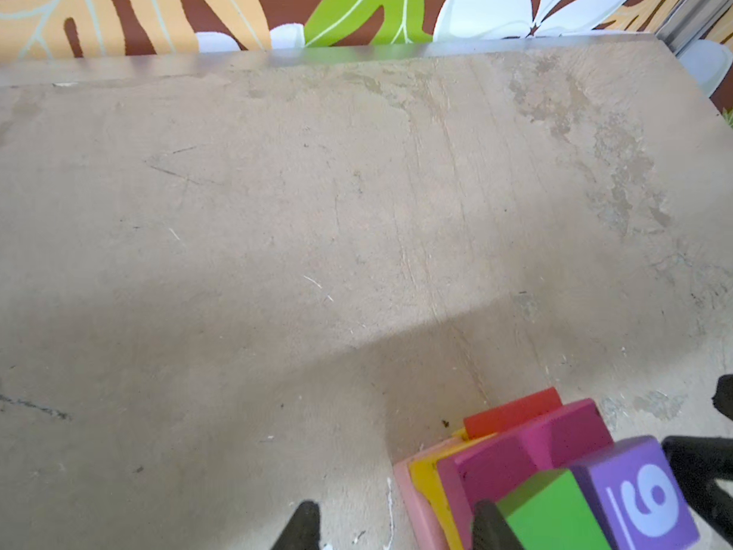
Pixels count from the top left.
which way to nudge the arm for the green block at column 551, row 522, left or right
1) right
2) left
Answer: 1
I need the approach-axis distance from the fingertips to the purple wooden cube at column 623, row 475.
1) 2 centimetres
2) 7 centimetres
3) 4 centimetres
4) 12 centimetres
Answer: 1
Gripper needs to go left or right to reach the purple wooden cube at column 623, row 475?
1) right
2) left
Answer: 1
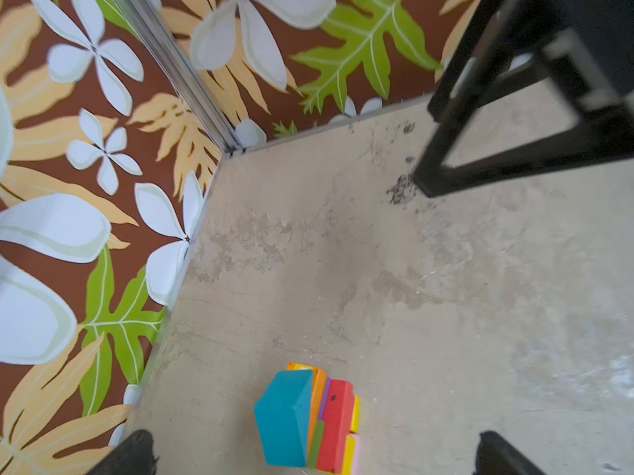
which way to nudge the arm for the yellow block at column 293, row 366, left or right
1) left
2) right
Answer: 1
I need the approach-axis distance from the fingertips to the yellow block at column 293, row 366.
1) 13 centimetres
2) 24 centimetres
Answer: 1
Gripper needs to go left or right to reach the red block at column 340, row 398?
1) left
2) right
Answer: 2
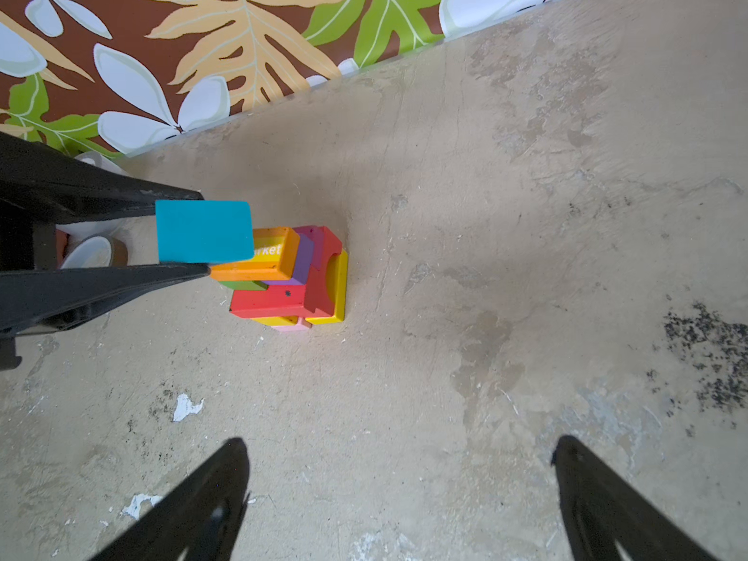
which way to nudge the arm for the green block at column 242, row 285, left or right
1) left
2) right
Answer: 1
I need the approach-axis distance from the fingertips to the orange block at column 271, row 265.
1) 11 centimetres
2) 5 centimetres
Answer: 1
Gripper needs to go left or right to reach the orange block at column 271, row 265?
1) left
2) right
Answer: 1
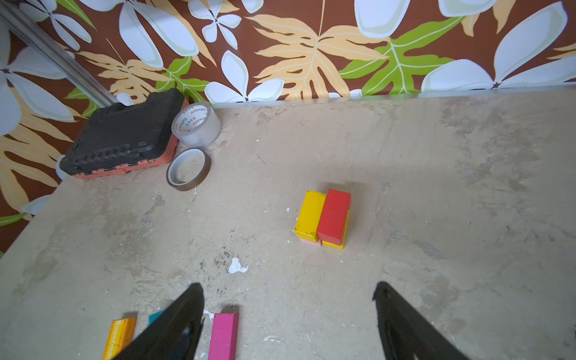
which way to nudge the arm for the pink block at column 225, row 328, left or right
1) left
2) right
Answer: 1
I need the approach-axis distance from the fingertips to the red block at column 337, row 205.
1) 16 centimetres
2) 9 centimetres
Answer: 1
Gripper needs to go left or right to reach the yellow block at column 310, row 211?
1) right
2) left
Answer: 1
